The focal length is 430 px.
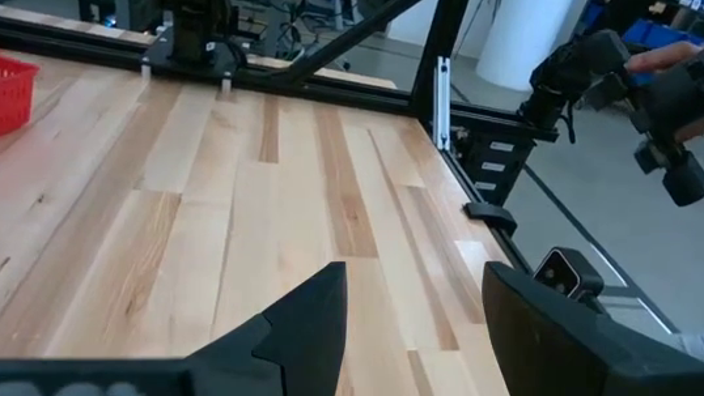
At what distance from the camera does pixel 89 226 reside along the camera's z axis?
34.3 centimetres

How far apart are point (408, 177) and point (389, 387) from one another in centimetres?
30.1

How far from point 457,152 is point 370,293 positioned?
487 millimetres

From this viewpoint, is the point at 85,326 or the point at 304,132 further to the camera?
the point at 304,132

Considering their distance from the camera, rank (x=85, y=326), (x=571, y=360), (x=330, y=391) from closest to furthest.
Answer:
(x=571, y=360) → (x=330, y=391) → (x=85, y=326)

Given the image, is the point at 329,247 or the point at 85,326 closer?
the point at 85,326

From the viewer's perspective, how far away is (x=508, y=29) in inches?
150.81

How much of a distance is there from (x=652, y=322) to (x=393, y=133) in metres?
1.795

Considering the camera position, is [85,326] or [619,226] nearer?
[85,326]

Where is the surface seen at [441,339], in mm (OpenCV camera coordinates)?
(69, 109, 320)

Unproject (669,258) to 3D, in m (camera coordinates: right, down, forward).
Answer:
(1.756, 0.332, 2.209)

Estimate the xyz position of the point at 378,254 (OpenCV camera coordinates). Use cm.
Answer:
(2.5, 5.2, 39.1)

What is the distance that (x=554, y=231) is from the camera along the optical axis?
2160 mm

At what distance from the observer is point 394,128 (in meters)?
0.655

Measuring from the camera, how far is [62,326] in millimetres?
266

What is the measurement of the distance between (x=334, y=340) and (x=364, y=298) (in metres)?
0.255

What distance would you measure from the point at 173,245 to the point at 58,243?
77mm

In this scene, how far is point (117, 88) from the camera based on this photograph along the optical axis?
0.562 metres

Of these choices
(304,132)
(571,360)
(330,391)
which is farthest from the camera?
(304,132)

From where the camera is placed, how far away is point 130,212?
368mm

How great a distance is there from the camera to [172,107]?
1.805ft

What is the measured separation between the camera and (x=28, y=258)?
306 millimetres

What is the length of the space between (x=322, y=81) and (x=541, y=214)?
1.949 m
